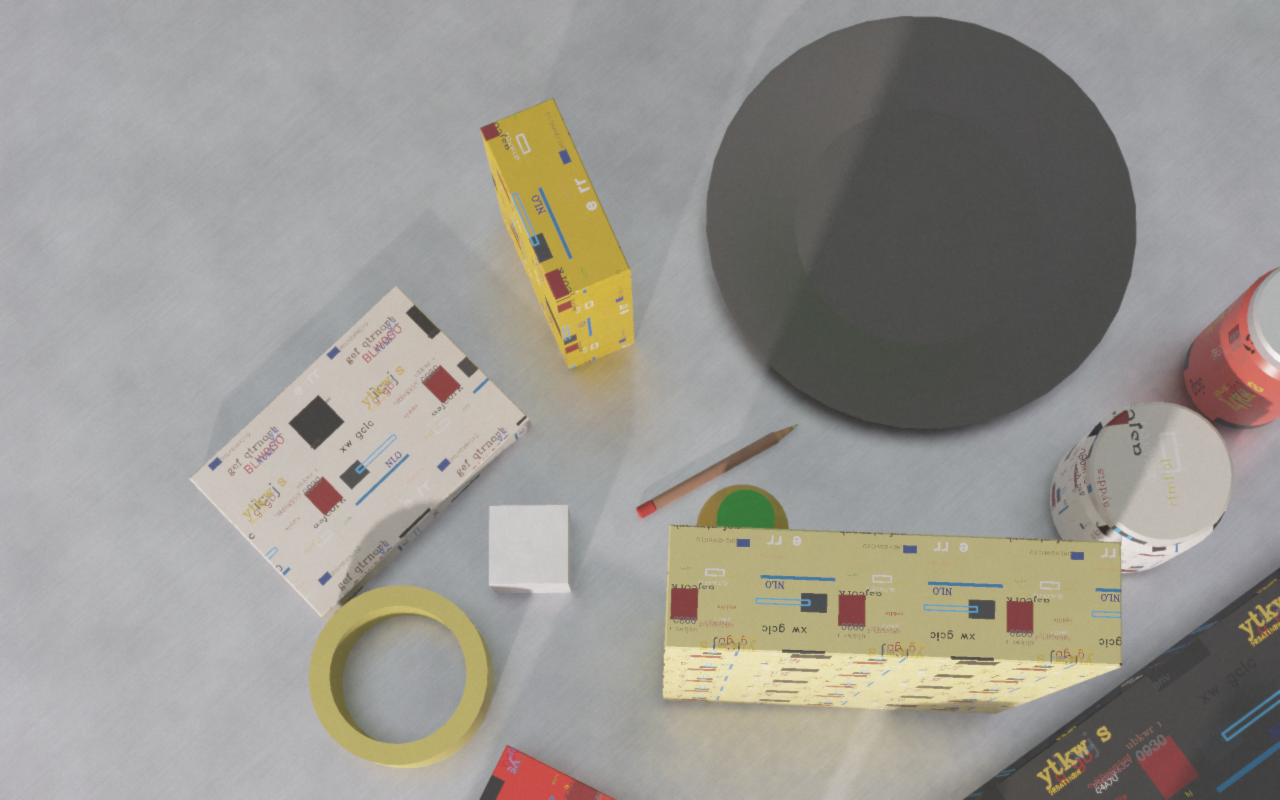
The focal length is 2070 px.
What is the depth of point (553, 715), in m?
1.19
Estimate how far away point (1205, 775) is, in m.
1.12
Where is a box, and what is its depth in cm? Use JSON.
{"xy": [361, 452], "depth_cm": 119.6}
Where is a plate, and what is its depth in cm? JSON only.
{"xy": [921, 222], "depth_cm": 124.3}
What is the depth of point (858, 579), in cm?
87.0
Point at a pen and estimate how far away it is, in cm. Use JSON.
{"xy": [712, 472], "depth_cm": 120.9}
